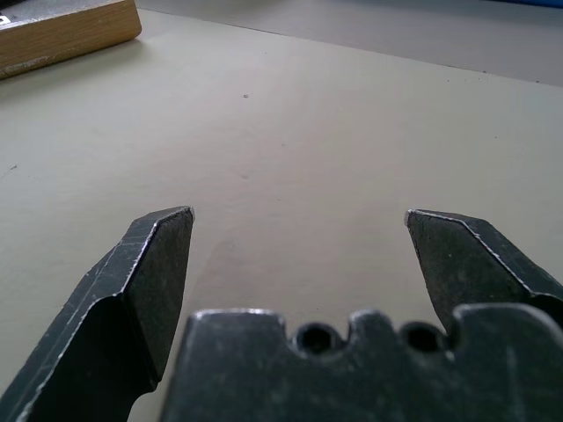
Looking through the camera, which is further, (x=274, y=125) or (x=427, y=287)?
(x=274, y=125)

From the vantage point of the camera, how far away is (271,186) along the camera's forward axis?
0.143 m

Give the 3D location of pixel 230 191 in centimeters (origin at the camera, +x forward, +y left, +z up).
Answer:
(14.3, 1.9, 0.8)

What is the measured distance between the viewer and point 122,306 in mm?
58

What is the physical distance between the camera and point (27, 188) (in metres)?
0.146

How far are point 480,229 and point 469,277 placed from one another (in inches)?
0.41

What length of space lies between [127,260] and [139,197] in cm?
8.3

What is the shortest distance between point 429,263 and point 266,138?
0.101 metres

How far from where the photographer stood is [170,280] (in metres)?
0.079

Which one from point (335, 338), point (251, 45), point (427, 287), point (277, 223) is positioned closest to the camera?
point (335, 338)

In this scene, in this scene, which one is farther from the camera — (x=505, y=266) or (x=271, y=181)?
(x=271, y=181)

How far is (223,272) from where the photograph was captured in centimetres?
11.3

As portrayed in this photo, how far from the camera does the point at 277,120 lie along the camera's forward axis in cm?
17.5

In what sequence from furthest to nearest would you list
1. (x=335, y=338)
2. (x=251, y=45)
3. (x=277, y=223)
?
(x=251, y=45)
(x=277, y=223)
(x=335, y=338)

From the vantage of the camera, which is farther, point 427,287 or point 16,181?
point 16,181

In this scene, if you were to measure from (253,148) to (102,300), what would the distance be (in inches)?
4.56

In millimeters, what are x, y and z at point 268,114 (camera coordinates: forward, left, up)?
(180, 4, 50)

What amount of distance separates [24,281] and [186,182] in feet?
0.220

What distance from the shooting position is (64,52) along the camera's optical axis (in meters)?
0.229

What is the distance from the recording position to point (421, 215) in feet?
0.313

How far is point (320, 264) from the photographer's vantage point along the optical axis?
11.3 cm

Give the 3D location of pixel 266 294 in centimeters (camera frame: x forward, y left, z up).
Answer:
(10.7, 0.3, -2.6)

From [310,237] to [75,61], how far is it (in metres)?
0.218
